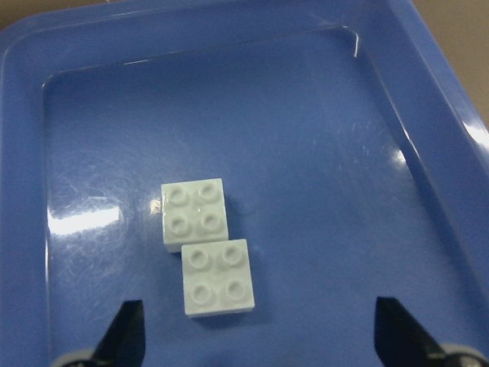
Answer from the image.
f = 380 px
(1) With 2in more along my pointing direction, would I still be short of the tray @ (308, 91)? Return a boolean.
Solution: True
(2) The tray - right of the hand or not? Return a boolean.
Solution: True
(3) Along the tool's up/down axis, how far is the tray from the gripper's pointing line? Use inches. Reply in plain English.
Solution: To bring the jaws onto the tray vertically in the wrist view, the gripper should travel 4.0in up.
